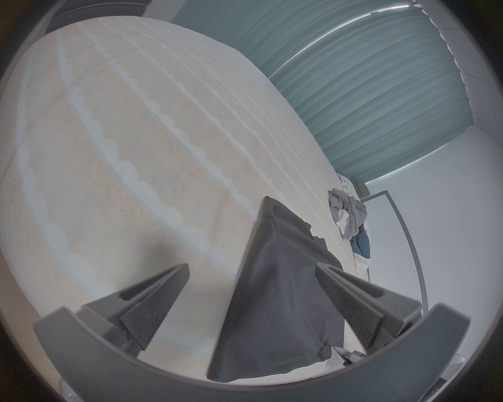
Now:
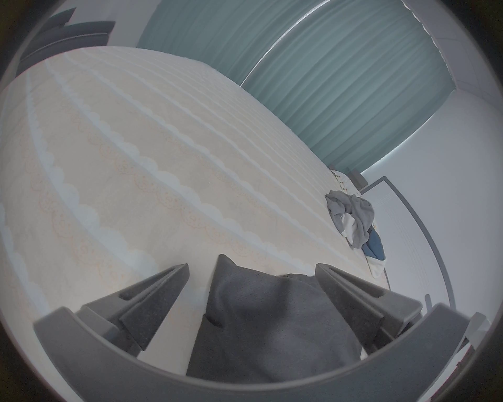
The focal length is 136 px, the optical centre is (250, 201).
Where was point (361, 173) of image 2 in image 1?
[366, 184]
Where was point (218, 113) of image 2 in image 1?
[259, 108]
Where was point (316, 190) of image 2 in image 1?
[322, 186]
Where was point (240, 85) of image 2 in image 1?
[269, 78]
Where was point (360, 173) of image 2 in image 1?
[365, 183]
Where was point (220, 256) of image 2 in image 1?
[266, 198]
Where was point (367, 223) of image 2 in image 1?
[359, 221]
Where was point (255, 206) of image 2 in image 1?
[283, 179]
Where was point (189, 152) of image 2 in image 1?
[248, 134]
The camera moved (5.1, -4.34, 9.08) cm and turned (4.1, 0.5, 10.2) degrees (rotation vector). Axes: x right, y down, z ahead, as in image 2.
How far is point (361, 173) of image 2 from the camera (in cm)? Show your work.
In image 1: (366, 184)
Lens distortion: too large to triangulate
Depth: about 139.4 cm
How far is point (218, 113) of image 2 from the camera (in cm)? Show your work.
In image 1: (259, 108)
Lens distortion: too large to triangulate
Depth: about 28.5 cm
